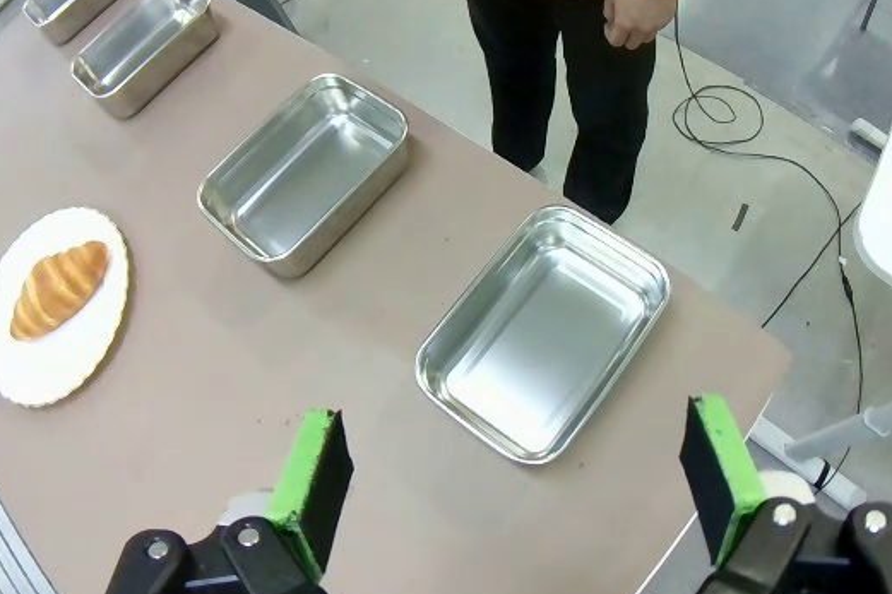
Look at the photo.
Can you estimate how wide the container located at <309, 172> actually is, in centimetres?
roughly 19.3 centimetres
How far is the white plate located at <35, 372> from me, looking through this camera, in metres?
About 0.502 metres.
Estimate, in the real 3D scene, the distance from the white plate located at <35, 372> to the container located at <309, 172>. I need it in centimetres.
Somewhere around 35.7 centimetres.
